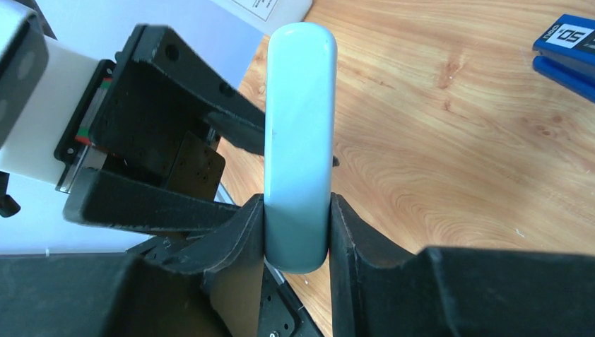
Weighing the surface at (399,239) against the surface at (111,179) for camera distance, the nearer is the surface at (111,179).
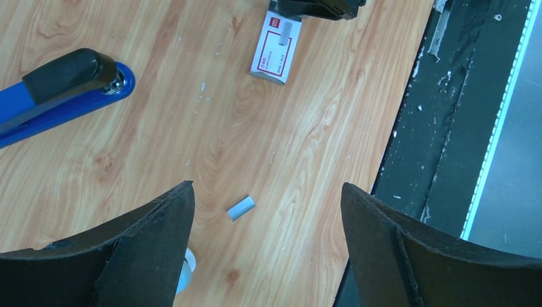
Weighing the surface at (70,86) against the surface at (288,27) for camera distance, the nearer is the surface at (70,86).
